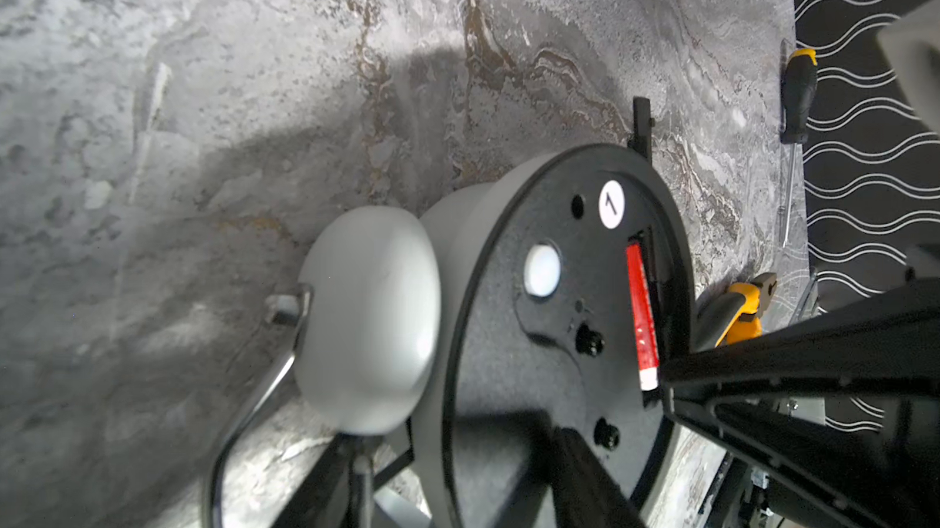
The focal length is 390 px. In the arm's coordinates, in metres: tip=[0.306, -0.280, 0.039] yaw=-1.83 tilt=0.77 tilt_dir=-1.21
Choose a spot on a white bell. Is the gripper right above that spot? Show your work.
White bell: at (369, 320)
Spot straight below the gripper: (460, 456)
Error right in the image: about -0.025 m
Error up in the image: about 0.036 m
Image right, in the arm's axes = (cos(yaw), sin(yaw)) = (cos(-1.83), sin(-1.83)) = (-0.256, -0.967)
Image up, in the arm's axes = (-sin(yaw), cos(yaw)) = (0.967, -0.256)
Move = error right * image right + error up * image up = -0.025 * (-0.256, -0.967) + 0.036 * (0.967, -0.256) = (0.041, 0.015) m
Goal = tip + move = (0.306, -0.280) + (0.041, 0.015) = (0.347, -0.265) m
Length of the move = sqrt(0.041^2 + 0.015^2) = 0.044 m
Lined up (within 0.02 m)? 0.044 >= 0.02, so no
